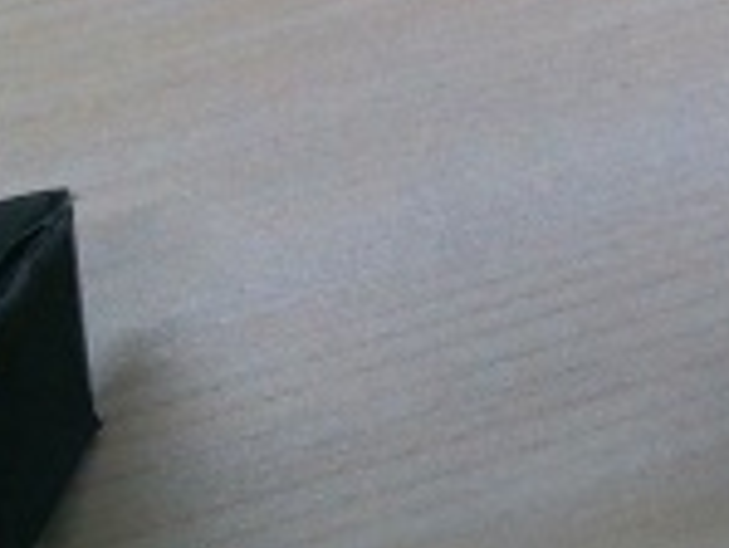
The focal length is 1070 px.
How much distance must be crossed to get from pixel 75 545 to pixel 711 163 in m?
0.074

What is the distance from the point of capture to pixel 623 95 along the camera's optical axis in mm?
116

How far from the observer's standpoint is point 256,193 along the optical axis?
11.4 centimetres

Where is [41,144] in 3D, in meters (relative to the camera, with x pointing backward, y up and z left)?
(-0.118, 0.014, 0.035)

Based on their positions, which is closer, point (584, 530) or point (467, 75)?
point (584, 530)

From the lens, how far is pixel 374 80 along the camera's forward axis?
0.389 feet

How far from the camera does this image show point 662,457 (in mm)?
100

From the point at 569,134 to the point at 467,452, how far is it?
3.7 cm

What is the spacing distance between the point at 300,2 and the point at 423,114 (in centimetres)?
2.1

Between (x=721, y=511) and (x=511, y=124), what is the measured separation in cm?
4.5

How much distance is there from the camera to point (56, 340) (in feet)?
0.280

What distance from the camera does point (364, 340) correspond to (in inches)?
4.17

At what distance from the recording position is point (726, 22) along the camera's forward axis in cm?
11.9

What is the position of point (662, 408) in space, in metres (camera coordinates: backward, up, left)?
(-0.101, -0.013, -0.029)

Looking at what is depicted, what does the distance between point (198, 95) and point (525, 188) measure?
3.8 centimetres

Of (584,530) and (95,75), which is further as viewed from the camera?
(95,75)

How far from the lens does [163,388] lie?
0.105 m

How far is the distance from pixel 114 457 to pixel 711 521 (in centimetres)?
5.6

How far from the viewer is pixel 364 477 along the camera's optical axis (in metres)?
0.101

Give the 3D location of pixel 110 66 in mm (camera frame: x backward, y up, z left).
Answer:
(-122, 24, 29)
